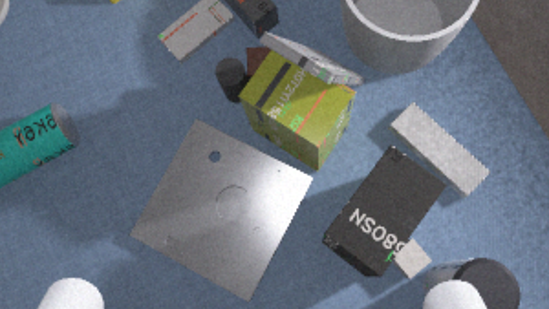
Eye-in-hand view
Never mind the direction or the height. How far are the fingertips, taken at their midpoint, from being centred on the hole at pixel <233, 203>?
4.2 inches.

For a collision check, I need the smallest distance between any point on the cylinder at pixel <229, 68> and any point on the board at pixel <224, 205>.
1.4 inches.

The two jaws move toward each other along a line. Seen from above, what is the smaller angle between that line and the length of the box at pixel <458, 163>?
46°.

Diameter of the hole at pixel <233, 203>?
1.5 inches.

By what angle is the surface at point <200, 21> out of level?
0°.

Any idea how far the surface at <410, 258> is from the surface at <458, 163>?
4.3 inches.

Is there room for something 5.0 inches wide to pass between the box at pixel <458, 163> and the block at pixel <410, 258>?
No.

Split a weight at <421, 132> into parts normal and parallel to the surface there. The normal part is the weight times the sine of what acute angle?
90°.

